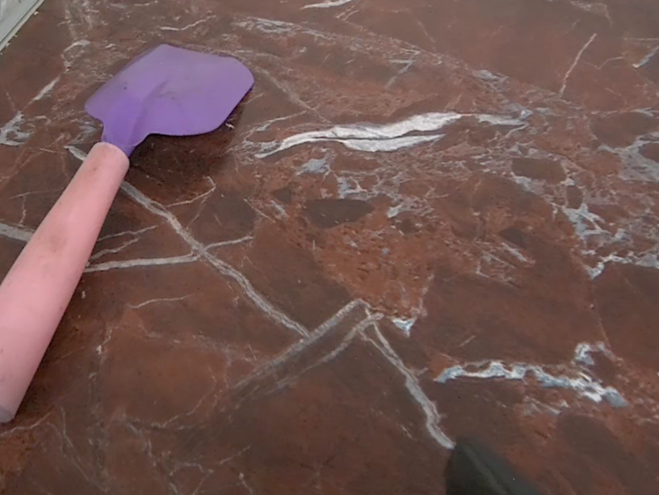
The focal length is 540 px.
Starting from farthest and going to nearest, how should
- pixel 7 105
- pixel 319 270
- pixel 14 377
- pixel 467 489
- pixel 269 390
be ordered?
pixel 7 105 > pixel 319 270 > pixel 269 390 > pixel 14 377 > pixel 467 489

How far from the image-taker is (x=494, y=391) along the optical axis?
20.7cm

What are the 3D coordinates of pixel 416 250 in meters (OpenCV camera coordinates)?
(0.031, -0.001, 0.235)

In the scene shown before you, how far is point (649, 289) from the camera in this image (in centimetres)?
23.8

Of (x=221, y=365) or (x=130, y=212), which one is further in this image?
(x=130, y=212)

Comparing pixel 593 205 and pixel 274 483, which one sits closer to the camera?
pixel 274 483

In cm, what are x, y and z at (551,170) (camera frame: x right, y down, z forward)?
(9.1, -3.4, 26.8)

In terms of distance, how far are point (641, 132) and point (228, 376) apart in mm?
214

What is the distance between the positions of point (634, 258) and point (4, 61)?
31.6 cm

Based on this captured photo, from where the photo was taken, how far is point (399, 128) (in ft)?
0.899

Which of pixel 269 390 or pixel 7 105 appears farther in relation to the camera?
pixel 7 105

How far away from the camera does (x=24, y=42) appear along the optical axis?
0.940ft

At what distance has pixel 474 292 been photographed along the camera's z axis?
0.745 ft

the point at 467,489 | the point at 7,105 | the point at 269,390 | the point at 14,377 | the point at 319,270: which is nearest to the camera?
the point at 467,489

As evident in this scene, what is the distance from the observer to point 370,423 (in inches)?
7.62

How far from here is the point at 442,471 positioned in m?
0.189

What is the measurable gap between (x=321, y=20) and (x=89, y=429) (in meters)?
0.245

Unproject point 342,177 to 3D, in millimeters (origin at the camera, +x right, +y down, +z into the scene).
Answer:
(4, -30, 252)

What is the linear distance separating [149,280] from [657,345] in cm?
17.6

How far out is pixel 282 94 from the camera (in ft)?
0.922

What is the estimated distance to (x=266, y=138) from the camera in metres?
0.261

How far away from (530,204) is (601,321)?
0.163ft
